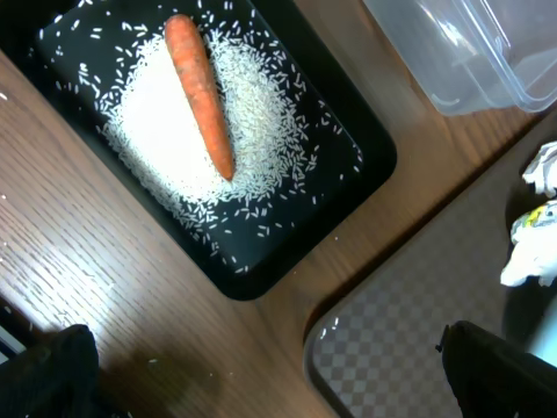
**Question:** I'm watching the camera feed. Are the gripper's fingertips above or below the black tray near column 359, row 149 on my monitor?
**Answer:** below

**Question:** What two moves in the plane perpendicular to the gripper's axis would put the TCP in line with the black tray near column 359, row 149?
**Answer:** right 8.3cm, then down 2.9cm

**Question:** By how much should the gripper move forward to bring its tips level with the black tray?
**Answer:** about 26.3cm

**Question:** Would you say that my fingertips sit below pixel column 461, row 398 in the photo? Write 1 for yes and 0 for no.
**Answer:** 0

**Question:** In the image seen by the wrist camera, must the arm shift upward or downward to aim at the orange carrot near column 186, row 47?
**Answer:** up

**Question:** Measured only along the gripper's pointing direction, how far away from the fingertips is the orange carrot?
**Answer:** about 23.5cm

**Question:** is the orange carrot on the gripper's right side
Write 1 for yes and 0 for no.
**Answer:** 0

